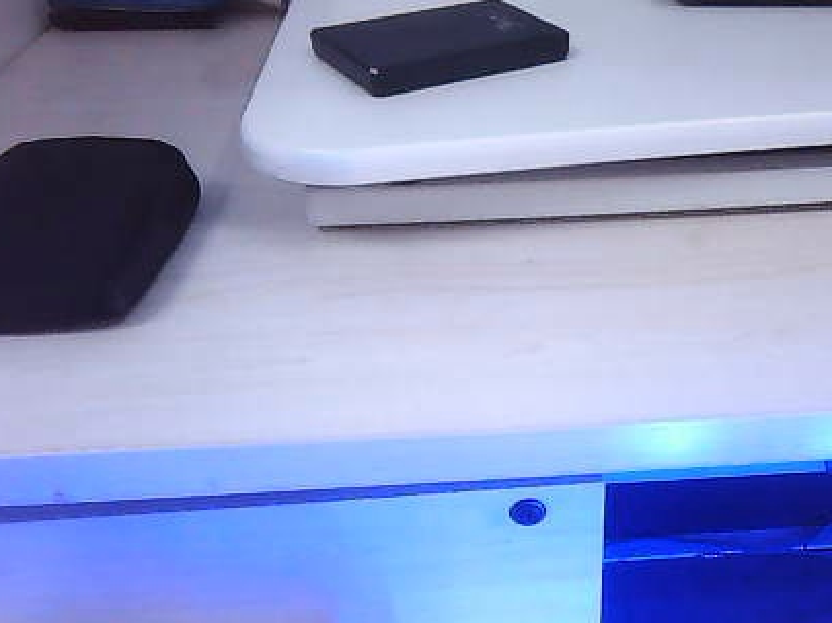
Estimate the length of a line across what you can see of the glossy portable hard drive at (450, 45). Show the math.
Real size ≈ 12.5 cm
Edge pixels: (329, 65), (560, 28)
Size in pixels = √((560 - 329)² + (65 - 28)²) = 234 px
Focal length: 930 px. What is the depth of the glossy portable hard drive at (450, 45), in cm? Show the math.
Depth = focal length · real size / size in pixels = 930 · 12.5 / 234 = 49.7 cm
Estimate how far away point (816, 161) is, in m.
0.468
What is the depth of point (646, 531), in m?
1.337
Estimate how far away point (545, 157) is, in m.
0.435
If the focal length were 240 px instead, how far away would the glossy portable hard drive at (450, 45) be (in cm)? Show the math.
Depth = focal length · real size / size in pixels = 240 · 12.5 / 234 = 12.8 cm
